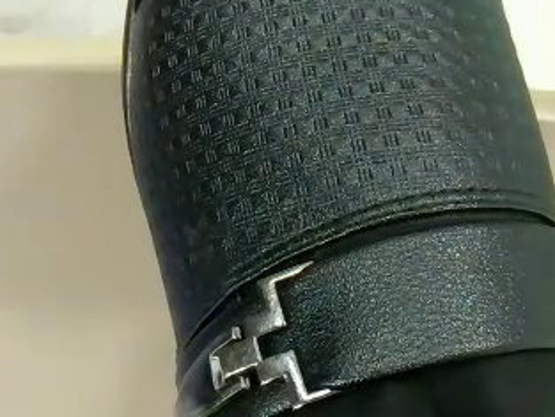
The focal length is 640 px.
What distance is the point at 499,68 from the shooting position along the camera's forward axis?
114 millimetres

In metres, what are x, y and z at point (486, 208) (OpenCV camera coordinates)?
(0.034, -0.001, 0.100)

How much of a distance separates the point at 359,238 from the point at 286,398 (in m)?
0.026

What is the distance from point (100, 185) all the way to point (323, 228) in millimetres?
288

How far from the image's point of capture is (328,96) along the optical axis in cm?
10.3

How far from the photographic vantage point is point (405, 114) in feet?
0.335

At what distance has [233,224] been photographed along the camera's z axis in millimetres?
104

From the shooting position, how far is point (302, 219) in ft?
0.326

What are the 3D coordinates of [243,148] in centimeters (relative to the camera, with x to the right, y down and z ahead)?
(-0.5, -1.0, 10.5)

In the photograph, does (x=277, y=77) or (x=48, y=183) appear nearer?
(x=277, y=77)

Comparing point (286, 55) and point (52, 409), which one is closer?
point (286, 55)

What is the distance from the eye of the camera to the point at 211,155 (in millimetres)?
107

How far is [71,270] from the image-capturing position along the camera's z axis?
0.372 meters

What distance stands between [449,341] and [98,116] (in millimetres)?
304

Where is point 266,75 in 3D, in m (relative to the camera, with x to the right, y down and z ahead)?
(-0.001, -0.022, 0.105)

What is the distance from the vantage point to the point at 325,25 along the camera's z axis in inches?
4.15

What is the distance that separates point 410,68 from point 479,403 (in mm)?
54

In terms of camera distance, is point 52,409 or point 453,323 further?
point 52,409

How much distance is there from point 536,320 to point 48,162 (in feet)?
1.041

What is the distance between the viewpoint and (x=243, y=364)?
97mm

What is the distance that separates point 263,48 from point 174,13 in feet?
0.065
